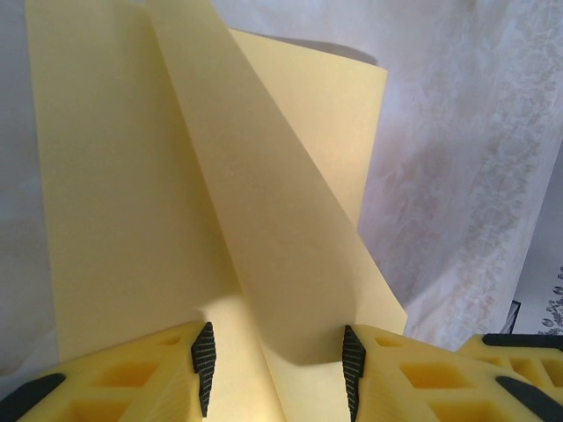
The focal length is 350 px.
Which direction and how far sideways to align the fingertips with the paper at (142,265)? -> It comes to 30mm left.
